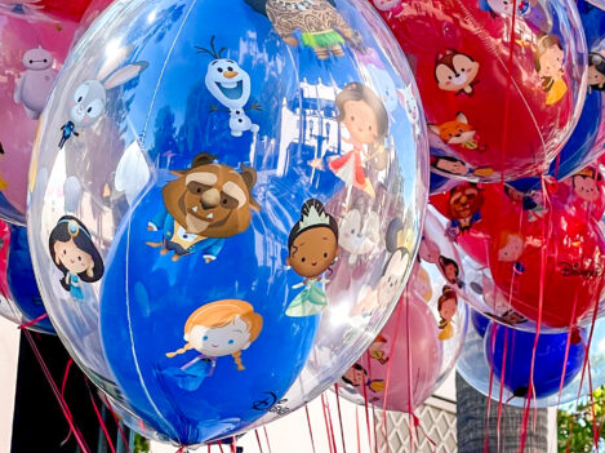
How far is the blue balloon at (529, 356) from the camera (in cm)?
445.7
